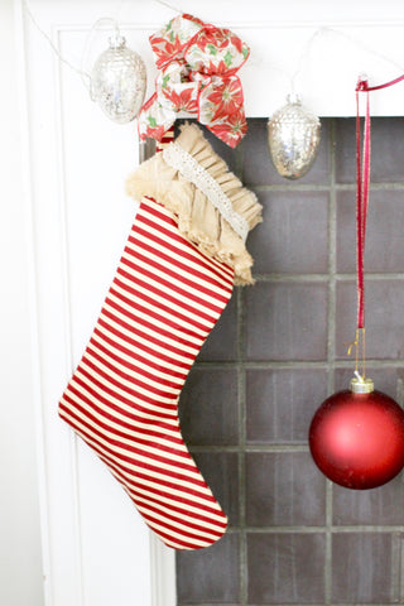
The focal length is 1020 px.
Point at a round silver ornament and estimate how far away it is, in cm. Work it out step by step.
Pixel: (119, 81)
Opposite edges: (116, 32), (120, 123)
Size in pixels = √((120 - 116)² + (123 - 32)²) = 91 px
True size ≈ 9.4 cm
Distance from the camera = focal length · true size / size in pixels = 1020 · 9.4 / 91 = 105.4 cm
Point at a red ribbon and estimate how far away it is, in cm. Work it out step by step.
Pixel: (361, 197)
Opposite edges: (361, 81), (361, 326)
Size in pixels = 326 - 81 = 245 px
True size ≈ 28.2 cm
Distance from the camera = focal length · true size / size in pixels = 1020 · 28.2 / 245 = 117.4 cm
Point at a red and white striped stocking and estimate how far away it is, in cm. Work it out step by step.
Pixel: (153, 376)
Opposite edges: (150, 197), (160, 538)
Size in pixels = √((160 - 150)² + (538 - 197)²) = 341 px
True size ≈ 37.4 cm
Distance from the camera = focal length · true size / size in pixels = 1020 · 37.4 / 341 = 111.9 cm
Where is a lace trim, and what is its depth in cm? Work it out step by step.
Pixel: (205, 186)
Opposite edges: (168, 145), (248, 232)
Size in pixels = √((248 - 168)² + (232 - 145)²) = 118 px
True size ≈ 12.9 cm
Distance from the camera = focal length · true size / size in pixels = 1020 · 12.9 / 118 = 111.5 cm
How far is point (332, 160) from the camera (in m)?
1.208
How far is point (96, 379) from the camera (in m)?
1.137
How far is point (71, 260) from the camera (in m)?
1.173
